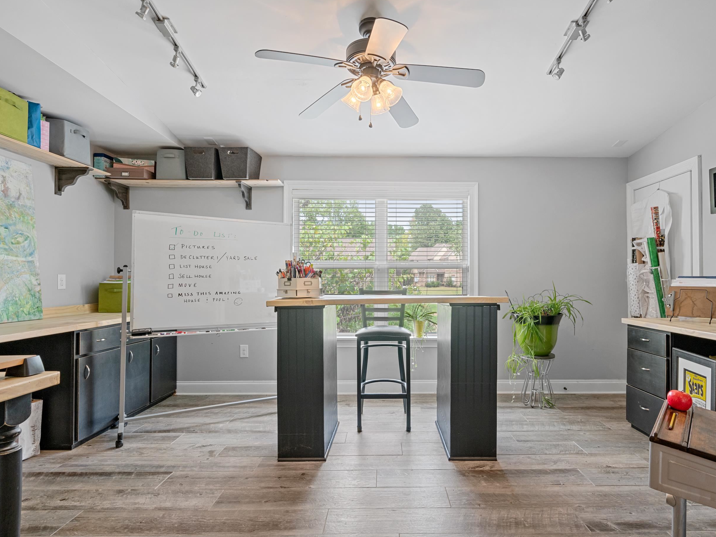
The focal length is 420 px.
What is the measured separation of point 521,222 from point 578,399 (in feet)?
5.82

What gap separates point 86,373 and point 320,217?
2.33m

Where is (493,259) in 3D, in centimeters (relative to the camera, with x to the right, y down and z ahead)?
(137, -9, 411)

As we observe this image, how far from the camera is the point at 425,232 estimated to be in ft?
13.9

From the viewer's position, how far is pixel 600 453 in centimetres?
257

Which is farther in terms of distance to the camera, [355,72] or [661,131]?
[661,131]

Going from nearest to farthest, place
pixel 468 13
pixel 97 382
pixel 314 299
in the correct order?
pixel 468 13 → pixel 314 299 → pixel 97 382

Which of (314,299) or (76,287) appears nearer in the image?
(314,299)

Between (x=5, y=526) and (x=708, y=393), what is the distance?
3.12 metres

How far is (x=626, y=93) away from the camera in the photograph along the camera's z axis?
274 cm

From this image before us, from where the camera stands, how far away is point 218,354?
4.21 meters

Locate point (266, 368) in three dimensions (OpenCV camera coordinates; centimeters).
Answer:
(-89, 99, 419)

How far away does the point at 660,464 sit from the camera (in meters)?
1.21

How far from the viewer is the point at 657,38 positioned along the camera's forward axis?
7.01 ft

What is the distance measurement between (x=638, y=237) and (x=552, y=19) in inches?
99.1

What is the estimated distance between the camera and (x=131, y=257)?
10.0 ft

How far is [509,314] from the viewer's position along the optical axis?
157 inches

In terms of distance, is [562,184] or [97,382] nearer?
[97,382]

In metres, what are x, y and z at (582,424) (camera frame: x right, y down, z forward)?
(1.73, 1.20, 3.11)

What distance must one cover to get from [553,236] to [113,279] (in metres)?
4.11

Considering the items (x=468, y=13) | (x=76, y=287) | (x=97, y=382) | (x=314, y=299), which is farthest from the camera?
(x=76, y=287)

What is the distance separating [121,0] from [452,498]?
9.44 feet

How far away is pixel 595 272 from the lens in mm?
4034
